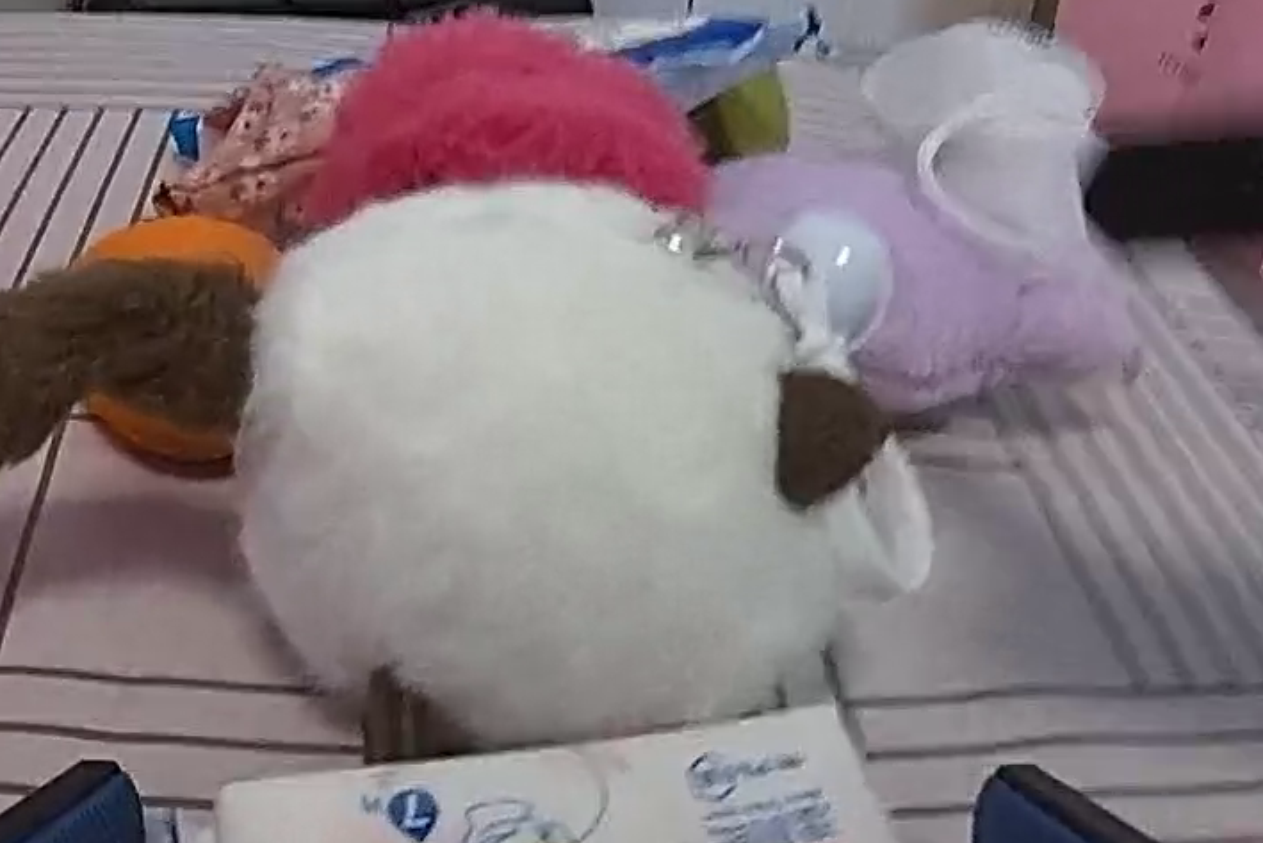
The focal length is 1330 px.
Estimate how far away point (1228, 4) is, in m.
0.776
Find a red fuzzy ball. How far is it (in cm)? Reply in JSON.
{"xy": [455, 104], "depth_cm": 18.4}
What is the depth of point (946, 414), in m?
0.262
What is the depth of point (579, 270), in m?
0.156
